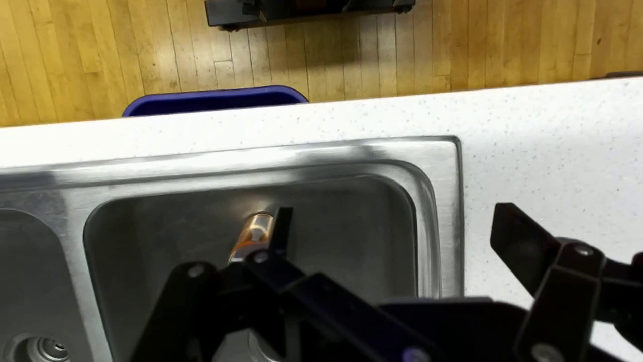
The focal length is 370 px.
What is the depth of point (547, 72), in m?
1.272
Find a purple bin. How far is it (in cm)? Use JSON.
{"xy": [216, 99], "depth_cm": 72.1}
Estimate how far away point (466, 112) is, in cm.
38.1
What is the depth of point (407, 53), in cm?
123.3
